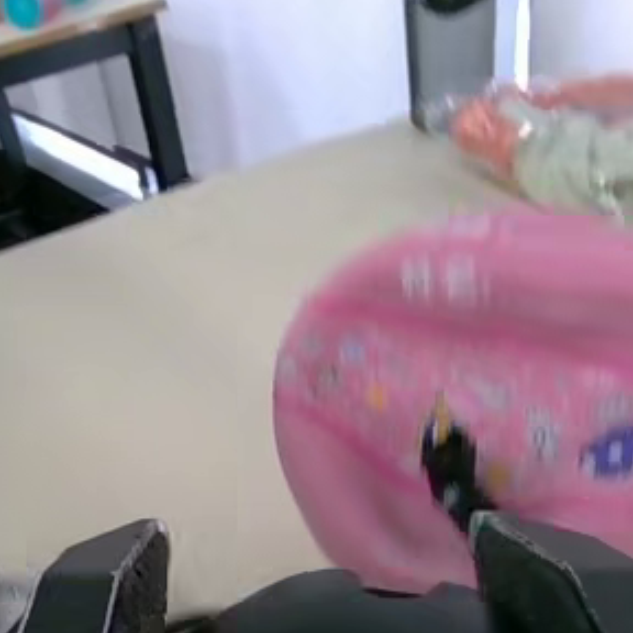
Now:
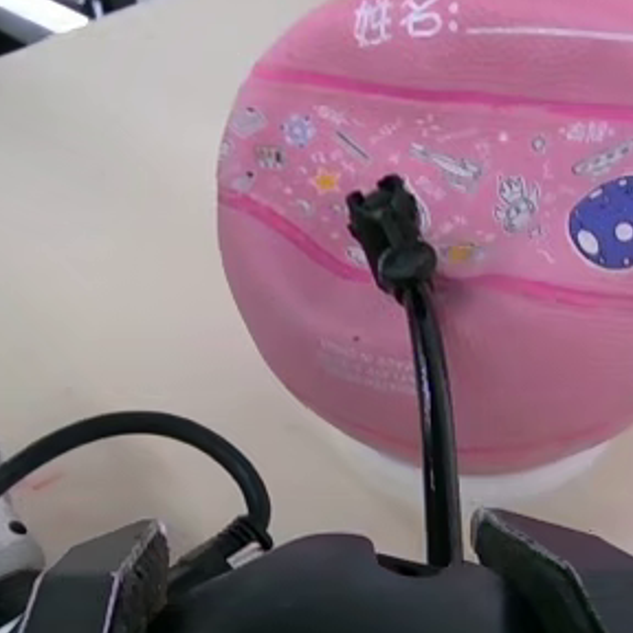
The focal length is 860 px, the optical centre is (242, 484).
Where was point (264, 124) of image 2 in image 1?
[323, 347]
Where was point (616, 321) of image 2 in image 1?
[630, 532]
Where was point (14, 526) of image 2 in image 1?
out of view
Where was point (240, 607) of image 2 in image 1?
on the gripper
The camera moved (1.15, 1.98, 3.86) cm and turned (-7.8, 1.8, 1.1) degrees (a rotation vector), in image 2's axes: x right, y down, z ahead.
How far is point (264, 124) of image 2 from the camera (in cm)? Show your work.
In image 1: (323, 347)
Lens distortion: small
Corrected for the turn = (323, 347) rotated by (7.8, -1.8, -1.1) degrees = (294, 223)
Disparity in y = 223 - 124 = 99 px
Pixels from centre = 223 - 484 = -261 px
Depth = (focal length * move down - pixels from centre * move ahead) / disparity = (860 * 1.98 - (-261) * 3.86) / 99 = (1702.8 - (-1007.46)) / 99 = 2710.26 / 99 = 27.4 cm
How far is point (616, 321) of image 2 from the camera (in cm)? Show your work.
In image 1: (630, 532)
Lens distortion: small
Corrected for the turn = (630, 532) rotated by (7.8, -1.8, -1.1) degrees = (598, 408)
Disparity in y = 408 - 321 = 87 px
Pixels from centre = 408 - 484 = -76 px
Depth = (focal length * move down - pixels from centre * move ahead) / disparity = (860 * 1.98 - (-76) * 3.86) / 87 = (1702.8 - (-293.36)) / 87 = 1996.16 / 87 = 22.9 cm
